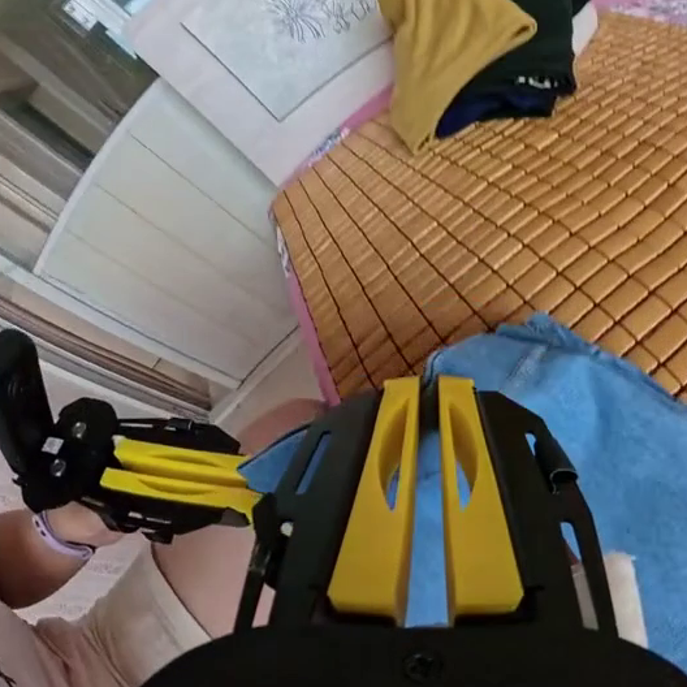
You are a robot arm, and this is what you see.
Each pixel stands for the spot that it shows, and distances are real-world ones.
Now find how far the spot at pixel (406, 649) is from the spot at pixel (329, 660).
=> Around 0.5 inches
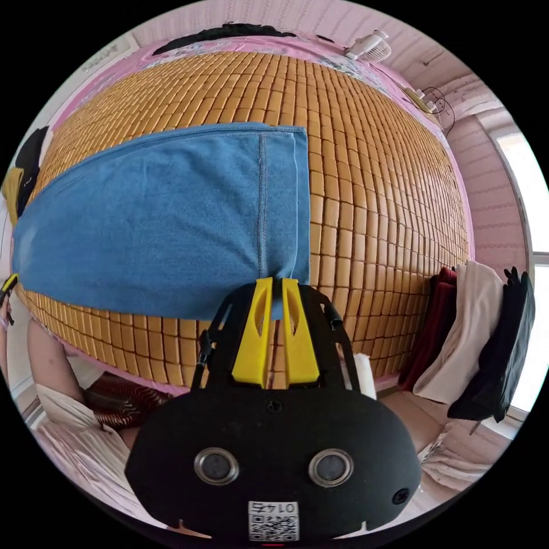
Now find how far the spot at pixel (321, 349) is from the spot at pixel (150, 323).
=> Around 8.3 inches
